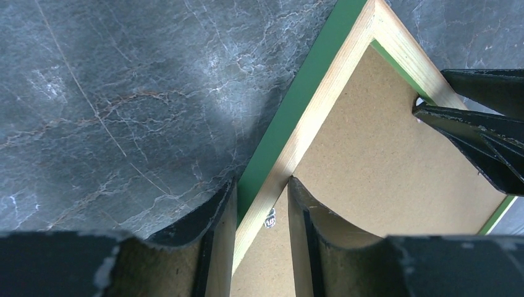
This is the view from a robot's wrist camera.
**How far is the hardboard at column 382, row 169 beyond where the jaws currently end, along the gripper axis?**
Roughly 1.3 inches.

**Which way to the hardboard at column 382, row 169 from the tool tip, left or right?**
Right.

